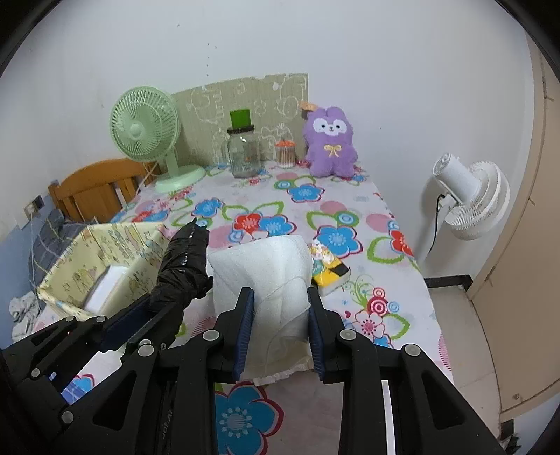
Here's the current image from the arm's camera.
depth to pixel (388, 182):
67.7 cm
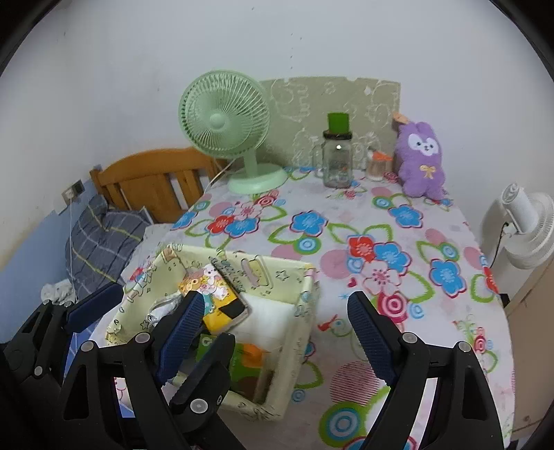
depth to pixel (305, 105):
52.4 cm
